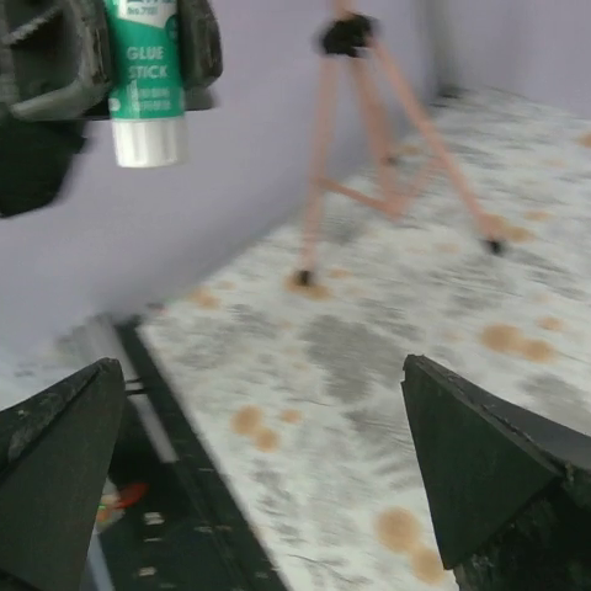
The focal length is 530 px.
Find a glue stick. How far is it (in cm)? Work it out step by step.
Pixel: (145, 101)
Endpoints: (115, 84), (181, 80)
Span in pixels = √((181 − 115)² + (84 − 80)²) = 66 px
Physical span ≈ 1.5 cm
Distance from the camera = focal length × physical span ÷ span in pixels = 530 × 1.5 ÷ 66 = 12.0 cm
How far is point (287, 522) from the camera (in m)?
0.538
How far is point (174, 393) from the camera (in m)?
0.700
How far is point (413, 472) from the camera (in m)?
0.523
